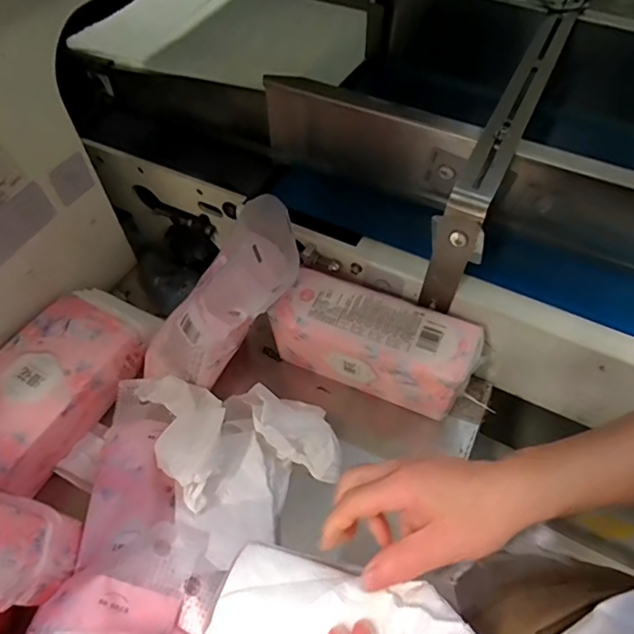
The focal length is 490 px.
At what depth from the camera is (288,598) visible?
0.331m

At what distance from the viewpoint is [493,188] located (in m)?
0.494

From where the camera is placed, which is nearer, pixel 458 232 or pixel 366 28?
pixel 458 232

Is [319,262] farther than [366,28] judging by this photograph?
No

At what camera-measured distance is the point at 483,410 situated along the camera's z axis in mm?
666

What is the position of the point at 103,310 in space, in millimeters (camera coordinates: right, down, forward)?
(-299, -9, 679)

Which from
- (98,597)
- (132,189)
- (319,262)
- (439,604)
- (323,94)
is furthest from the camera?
(132,189)

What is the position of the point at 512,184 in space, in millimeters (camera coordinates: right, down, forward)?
(234, -158, 582)

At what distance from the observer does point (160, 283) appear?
0.806 metres

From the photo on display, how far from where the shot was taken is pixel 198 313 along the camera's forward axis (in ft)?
1.665

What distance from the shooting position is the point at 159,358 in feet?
2.030

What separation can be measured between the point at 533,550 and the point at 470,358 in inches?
8.95

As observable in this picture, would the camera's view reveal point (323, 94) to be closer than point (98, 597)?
No

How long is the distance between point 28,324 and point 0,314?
0.041 meters

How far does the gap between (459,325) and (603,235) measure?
0.669 feet

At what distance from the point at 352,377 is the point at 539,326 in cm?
24.6

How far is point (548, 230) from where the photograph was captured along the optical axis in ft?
2.002

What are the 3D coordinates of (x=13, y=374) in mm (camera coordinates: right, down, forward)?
(-382, 72, 611)

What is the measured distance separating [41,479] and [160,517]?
15.3 centimetres

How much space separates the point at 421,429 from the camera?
27.21 inches

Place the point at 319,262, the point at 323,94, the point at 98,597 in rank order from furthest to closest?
the point at 319,262 → the point at 323,94 → the point at 98,597

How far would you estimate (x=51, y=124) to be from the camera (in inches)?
22.99

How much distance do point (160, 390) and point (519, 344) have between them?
45.1 cm
